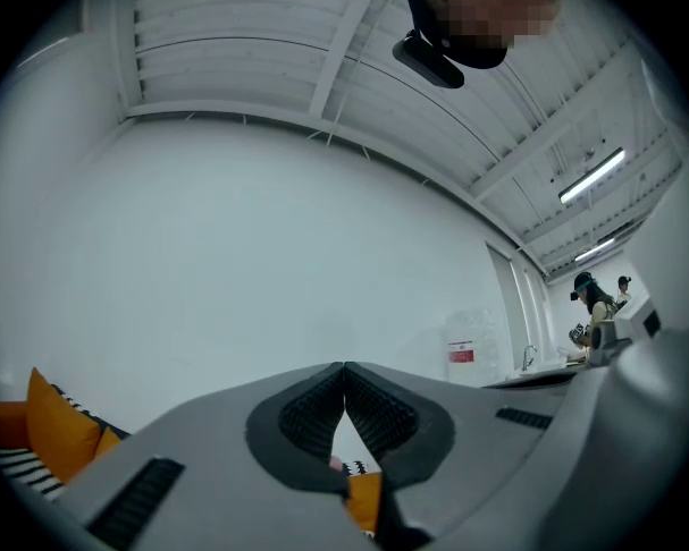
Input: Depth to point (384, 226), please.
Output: I'd say 40.8 inches.
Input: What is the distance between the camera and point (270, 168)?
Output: The depth is 35.1 inches.
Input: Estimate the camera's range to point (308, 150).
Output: About 43.4 inches.
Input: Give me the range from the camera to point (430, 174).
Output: The depth is 55.1 inches.
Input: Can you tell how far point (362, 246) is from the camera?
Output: I'd say 35.4 inches.
